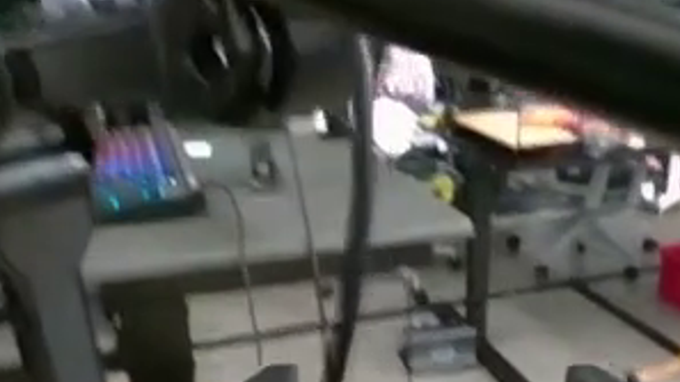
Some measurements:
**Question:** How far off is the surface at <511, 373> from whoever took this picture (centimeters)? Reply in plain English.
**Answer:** The surface at <511, 373> has a depth from the camera of 235.1 centimeters.

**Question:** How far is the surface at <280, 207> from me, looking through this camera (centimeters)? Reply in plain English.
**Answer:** The range from the camera to the surface at <280, 207> is 95.5 centimeters.

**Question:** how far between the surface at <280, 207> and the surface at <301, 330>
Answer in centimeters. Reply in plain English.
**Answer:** Measured in 3D, the distance from the surface at <280, 207> to the surface at <301, 330> is 188.4 centimeters.

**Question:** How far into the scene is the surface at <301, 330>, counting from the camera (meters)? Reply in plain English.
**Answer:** The surface at <301, 330> lies at roughly 2.769 meters from the camera.

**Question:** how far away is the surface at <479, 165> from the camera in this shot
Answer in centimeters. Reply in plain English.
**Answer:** The camera sees the surface at <479, 165> at a depth of 261.1 centimeters.

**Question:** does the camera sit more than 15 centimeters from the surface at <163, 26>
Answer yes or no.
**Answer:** yes

